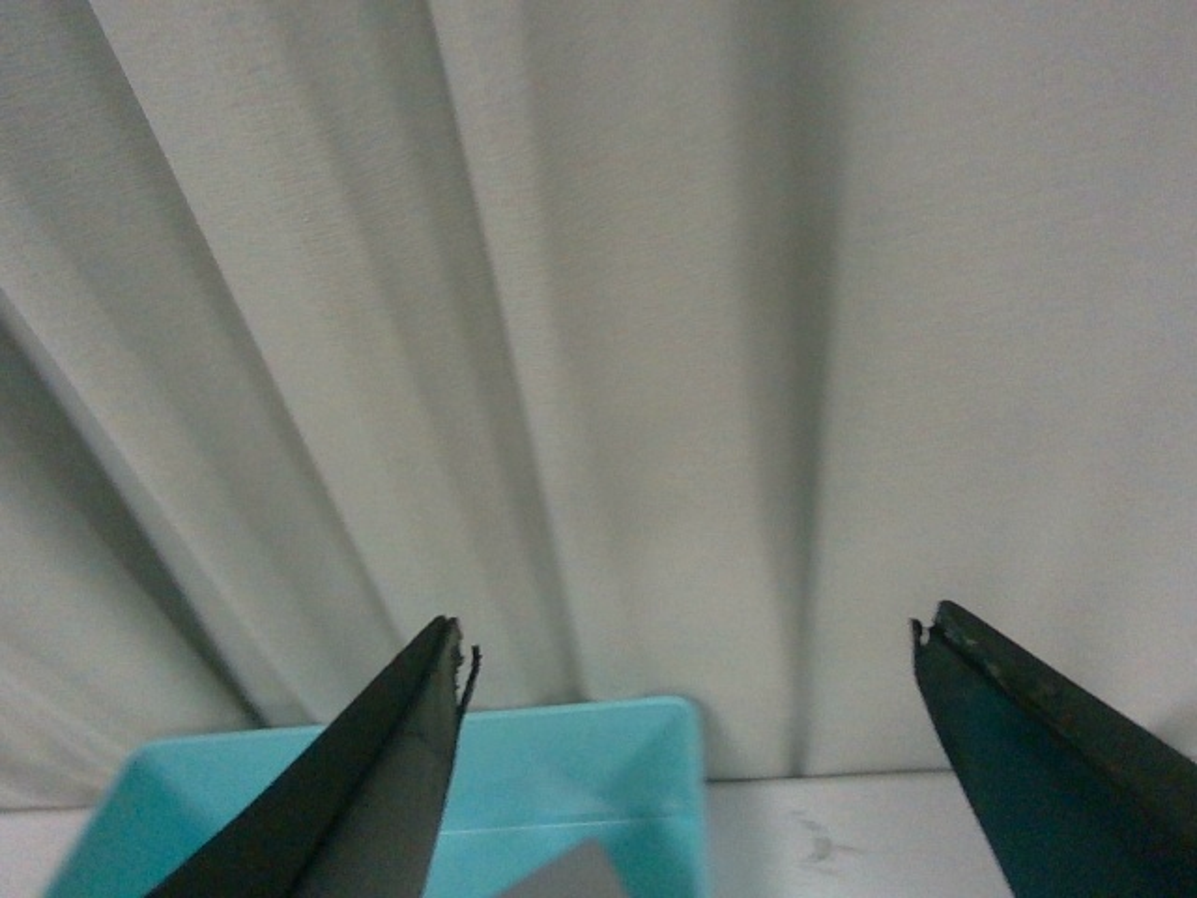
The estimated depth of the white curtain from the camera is 26 centimeters.
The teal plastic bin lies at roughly 42 centimeters from the camera.
